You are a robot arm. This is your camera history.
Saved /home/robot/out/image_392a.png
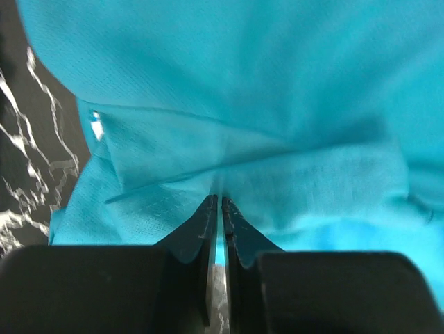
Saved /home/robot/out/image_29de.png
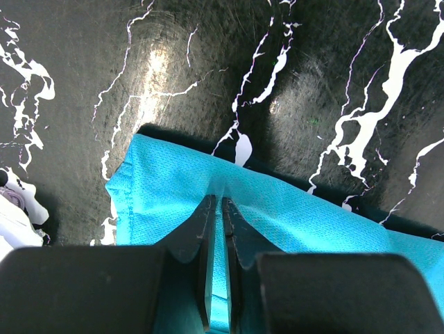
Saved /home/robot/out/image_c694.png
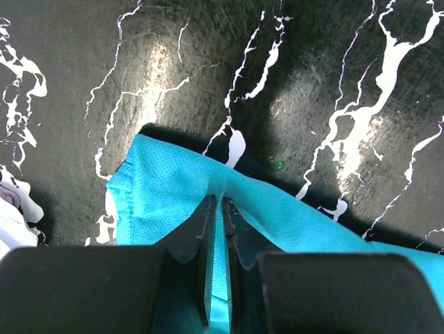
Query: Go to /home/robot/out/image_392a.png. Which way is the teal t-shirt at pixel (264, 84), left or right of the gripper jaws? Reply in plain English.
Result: Right, that's it.
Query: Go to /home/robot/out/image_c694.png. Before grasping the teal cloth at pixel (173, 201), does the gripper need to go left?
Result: Yes
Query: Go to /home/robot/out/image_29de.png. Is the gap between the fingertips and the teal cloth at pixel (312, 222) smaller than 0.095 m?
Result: Yes
